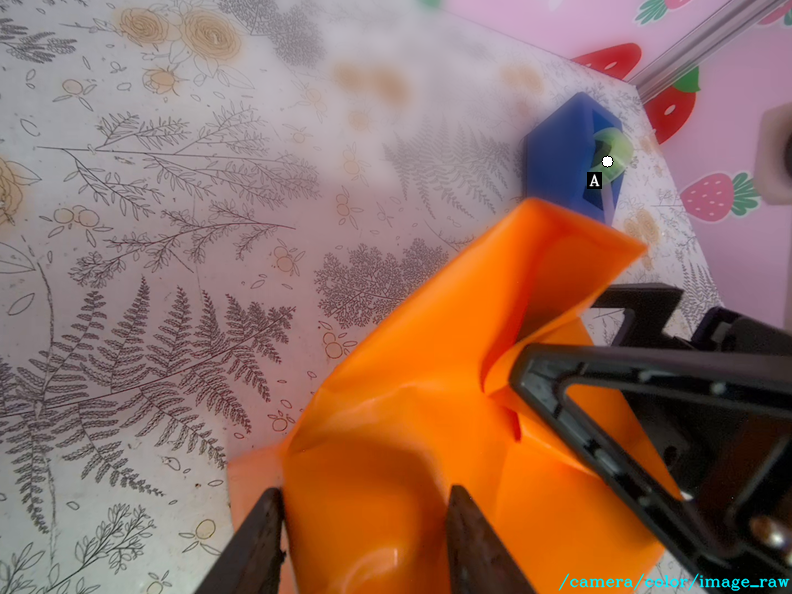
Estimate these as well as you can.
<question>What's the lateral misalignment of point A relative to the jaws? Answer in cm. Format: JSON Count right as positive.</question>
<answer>{"right_cm": 21.0}</answer>
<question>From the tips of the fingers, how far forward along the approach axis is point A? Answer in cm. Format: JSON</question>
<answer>{"estimate_cm": 26.4}</answer>
